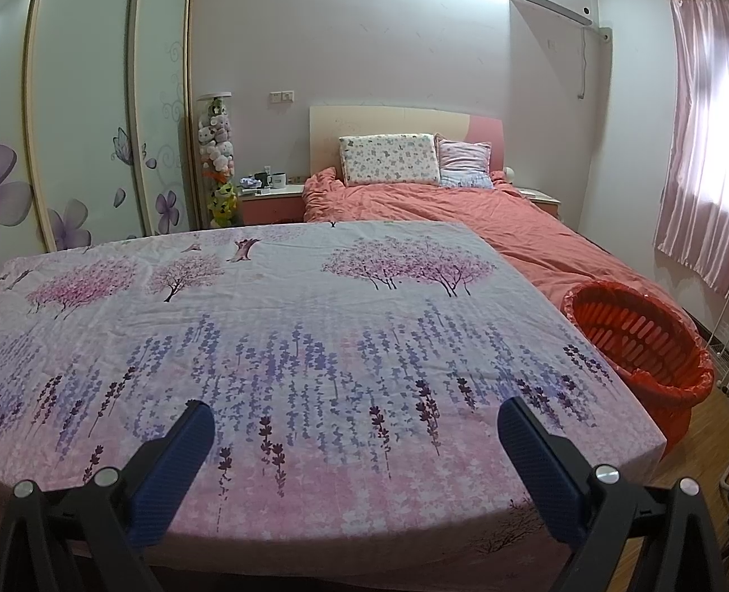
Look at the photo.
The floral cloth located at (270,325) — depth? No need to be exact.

1 foot

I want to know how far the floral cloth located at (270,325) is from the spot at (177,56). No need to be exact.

8 feet

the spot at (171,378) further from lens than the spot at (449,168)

No

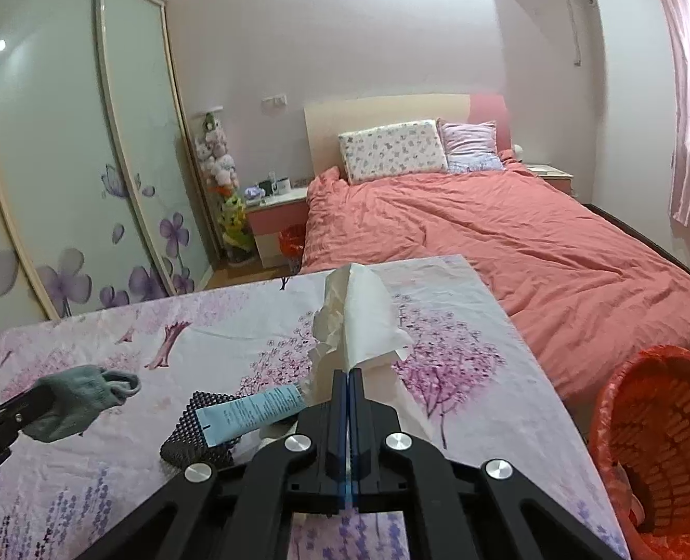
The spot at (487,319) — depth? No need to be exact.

1 foot

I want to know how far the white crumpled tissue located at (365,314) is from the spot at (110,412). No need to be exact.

1 foot

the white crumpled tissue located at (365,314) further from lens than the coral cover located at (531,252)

No

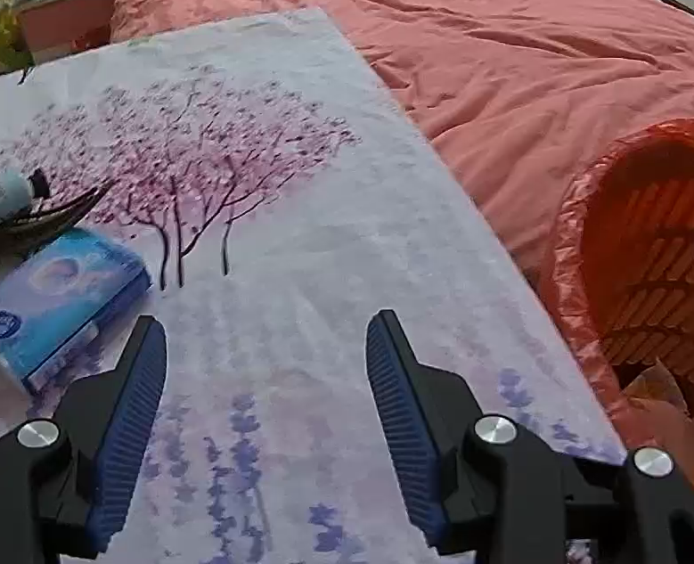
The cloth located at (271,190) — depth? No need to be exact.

1 foot

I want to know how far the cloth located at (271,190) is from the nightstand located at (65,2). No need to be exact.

6 feet

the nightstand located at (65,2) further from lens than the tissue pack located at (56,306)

Yes

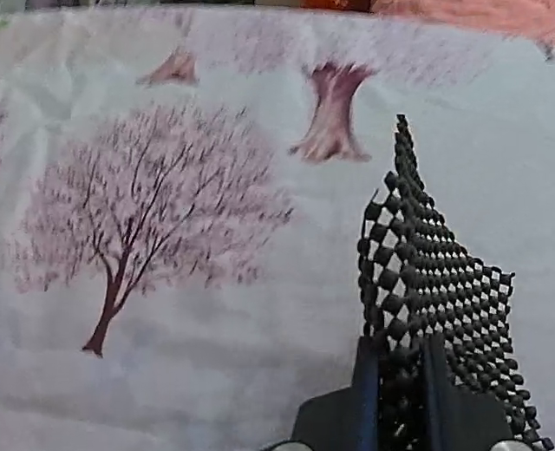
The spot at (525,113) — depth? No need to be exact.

1 foot

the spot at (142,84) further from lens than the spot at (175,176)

Yes

